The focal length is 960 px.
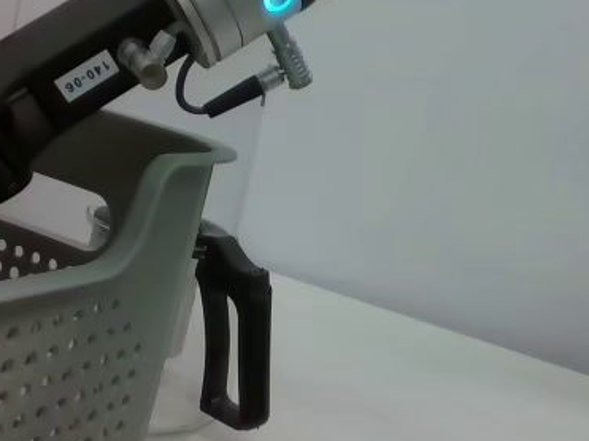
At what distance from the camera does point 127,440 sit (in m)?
0.38

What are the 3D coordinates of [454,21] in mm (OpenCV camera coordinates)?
(152, -189, 902)

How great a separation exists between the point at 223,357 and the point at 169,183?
0.849 ft

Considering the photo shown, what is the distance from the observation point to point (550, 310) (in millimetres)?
905

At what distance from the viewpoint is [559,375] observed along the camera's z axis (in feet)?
2.84

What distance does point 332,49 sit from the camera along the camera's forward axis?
95.1cm

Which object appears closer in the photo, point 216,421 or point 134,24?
point 134,24

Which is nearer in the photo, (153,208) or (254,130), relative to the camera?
(153,208)

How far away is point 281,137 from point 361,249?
0.14 m

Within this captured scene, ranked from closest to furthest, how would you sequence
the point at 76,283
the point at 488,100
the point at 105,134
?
the point at 76,283
the point at 105,134
the point at 488,100

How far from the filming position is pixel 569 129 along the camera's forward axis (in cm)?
87.7

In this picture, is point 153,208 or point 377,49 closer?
point 153,208

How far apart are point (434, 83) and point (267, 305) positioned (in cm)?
43.3

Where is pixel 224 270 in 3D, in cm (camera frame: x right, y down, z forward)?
(-3.9, 2.8, 54.8)

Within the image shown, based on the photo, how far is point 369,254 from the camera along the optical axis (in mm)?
964

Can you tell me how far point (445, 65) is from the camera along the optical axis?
0.91 metres

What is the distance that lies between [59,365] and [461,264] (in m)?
0.66

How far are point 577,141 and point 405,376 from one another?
0.922ft

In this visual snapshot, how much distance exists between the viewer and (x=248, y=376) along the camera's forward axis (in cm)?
55.4

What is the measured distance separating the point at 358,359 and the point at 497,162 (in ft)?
0.81

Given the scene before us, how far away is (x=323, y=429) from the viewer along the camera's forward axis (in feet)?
2.10

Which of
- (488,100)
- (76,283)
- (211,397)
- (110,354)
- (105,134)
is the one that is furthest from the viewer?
(488,100)

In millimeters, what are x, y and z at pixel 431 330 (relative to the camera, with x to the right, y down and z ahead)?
(129, 105, 914)
